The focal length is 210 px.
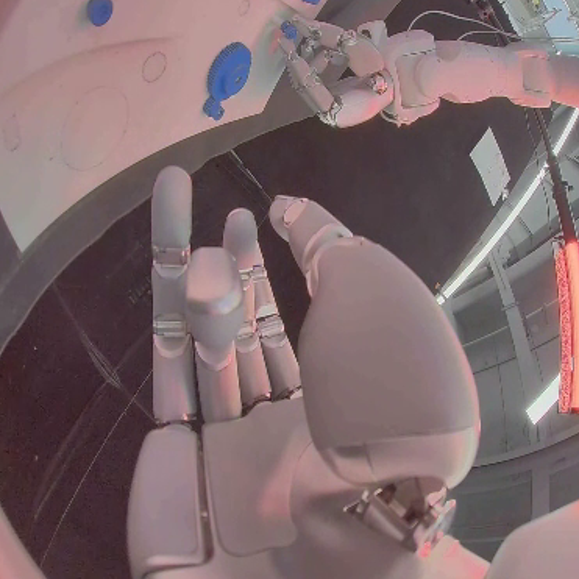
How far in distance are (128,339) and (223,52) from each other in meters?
0.731

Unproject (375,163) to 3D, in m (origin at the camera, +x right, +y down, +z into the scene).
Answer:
(0.402, -0.482, 0.880)

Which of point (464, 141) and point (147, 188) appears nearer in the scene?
point (147, 188)

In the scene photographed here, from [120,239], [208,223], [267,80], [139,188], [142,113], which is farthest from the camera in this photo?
[208,223]

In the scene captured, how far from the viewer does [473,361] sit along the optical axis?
6.593 ft

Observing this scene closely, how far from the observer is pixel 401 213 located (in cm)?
91.5

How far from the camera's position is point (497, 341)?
179.6 centimetres

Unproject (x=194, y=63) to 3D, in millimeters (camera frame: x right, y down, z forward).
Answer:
(-99, -174, 150)

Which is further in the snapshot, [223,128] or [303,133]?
[303,133]

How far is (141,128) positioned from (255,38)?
155 millimetres

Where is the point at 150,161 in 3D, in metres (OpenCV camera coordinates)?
(-0.173, -0.121, 0.211)

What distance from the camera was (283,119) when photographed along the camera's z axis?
488mm

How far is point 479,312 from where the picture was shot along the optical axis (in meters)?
2.091

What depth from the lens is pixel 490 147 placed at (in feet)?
2.276

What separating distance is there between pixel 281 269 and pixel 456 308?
108.30 inches

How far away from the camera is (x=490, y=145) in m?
0.690

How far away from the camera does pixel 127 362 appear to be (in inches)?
23.31

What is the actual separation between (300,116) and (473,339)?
9.763 ft

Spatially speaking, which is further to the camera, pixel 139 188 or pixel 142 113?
pixel 139 188

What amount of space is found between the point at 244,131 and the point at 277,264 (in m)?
0.587

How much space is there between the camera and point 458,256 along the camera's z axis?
2.934 ft

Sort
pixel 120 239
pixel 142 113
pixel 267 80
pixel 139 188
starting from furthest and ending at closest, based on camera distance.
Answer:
pixel 120 239 > pixel 267 80 > pixel 139 188 > pixel 142 113

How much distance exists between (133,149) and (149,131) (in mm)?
21
